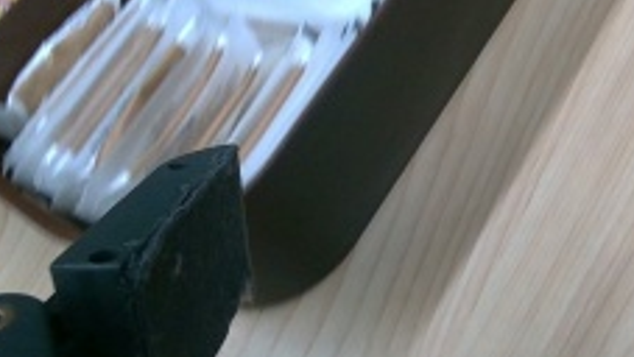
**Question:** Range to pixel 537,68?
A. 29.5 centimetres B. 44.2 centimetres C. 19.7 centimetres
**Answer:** C. 19.7 centimetres

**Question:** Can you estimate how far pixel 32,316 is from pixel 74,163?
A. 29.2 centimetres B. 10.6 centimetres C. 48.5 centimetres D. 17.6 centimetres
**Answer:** B. 10.6 centimetres

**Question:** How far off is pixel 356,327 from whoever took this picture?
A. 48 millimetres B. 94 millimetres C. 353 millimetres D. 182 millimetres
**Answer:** D. 182 millimetres

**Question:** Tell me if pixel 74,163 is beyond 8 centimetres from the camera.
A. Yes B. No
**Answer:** A. Yes

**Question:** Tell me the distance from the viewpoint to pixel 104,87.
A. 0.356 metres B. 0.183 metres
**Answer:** B. 0.183 metres

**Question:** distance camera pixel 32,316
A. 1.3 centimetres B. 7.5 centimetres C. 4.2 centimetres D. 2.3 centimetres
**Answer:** B. 7.5 centimetres

